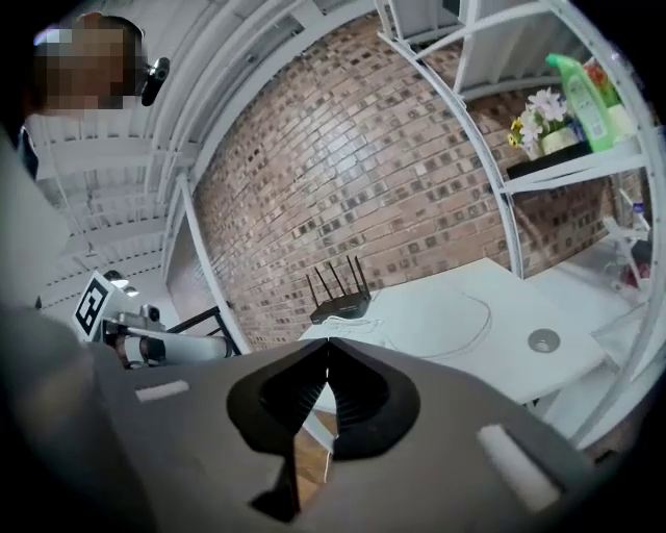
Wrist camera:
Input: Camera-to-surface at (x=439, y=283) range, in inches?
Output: 21.0 inches
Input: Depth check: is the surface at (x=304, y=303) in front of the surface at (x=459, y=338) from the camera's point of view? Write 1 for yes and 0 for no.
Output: 0
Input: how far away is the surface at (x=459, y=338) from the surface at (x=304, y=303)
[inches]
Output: 34.7 inches
